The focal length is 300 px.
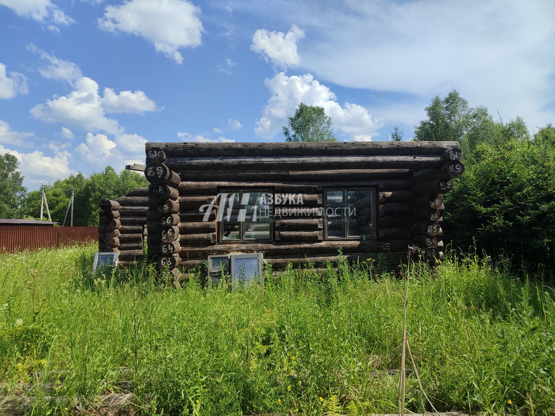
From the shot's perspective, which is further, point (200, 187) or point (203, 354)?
point (200, 187)

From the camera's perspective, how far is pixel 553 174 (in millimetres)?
7656

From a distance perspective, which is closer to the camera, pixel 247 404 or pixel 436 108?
pixel 247 404

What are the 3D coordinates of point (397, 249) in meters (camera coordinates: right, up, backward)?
(3.12, -1.08, -7.88)

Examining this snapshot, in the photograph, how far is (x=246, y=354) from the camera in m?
3.21

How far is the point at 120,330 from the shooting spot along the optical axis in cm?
370

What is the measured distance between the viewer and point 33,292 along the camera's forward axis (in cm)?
371

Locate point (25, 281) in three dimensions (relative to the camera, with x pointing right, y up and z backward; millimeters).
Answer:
(-3482, -1021, -4168)

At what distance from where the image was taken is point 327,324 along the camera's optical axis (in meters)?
3.62

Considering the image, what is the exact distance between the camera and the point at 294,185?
785 cm

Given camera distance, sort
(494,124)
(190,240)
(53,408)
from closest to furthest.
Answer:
(53,408), (190,240), (494,124)

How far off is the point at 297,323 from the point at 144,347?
5.59ft

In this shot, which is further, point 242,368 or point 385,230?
point 385,230

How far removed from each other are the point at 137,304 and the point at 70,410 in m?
1.65

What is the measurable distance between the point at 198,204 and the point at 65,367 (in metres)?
4.80

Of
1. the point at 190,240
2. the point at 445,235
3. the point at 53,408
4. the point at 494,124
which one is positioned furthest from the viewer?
the point at 494,124

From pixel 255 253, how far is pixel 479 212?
6.48m

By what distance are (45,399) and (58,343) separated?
0.88m

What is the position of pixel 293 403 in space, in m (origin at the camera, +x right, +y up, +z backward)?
(0.14, -1.72, -2.66)

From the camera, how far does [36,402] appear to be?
8.55 ft

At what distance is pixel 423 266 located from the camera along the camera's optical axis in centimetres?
729

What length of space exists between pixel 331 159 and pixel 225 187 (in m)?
2.83

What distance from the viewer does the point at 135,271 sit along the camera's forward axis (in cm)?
686
